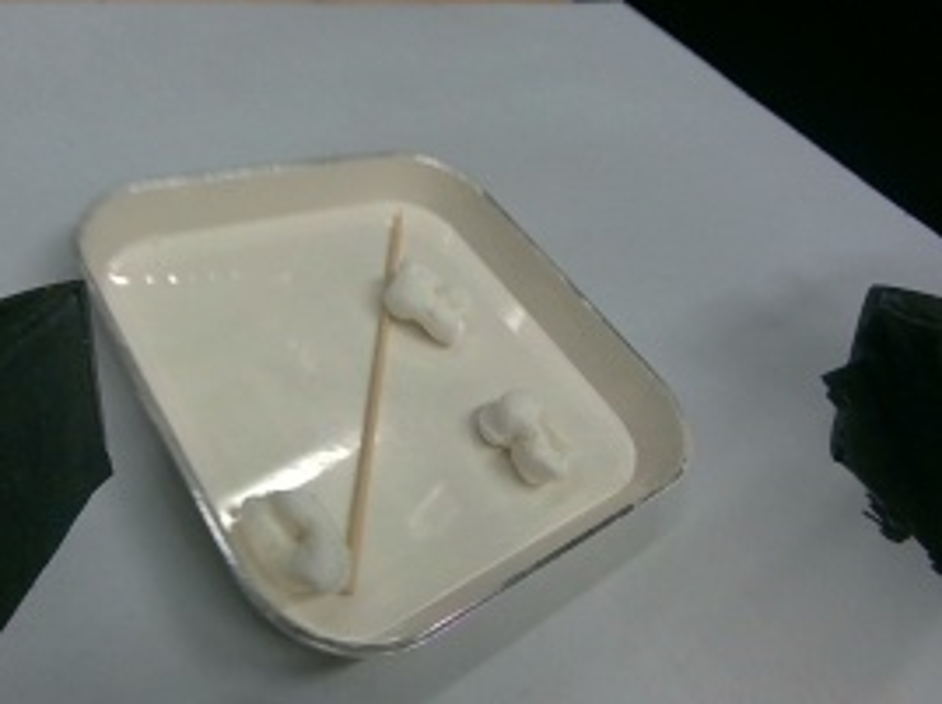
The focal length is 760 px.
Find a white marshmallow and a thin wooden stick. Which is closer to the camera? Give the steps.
White marshmallow: pixel (425, 302), depth ≈ 23.7 cm
Thin wooden stick: pixel (397, 229), depth ≈ 27.8 cm
Comparison: 23.7 < 27.8
Closer to the camera: white marshmallow
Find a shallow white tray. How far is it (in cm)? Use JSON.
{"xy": [232, 257], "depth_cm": 24.1}
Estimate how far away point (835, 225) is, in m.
0.421
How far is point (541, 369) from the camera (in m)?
0.252
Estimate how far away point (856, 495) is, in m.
0.264
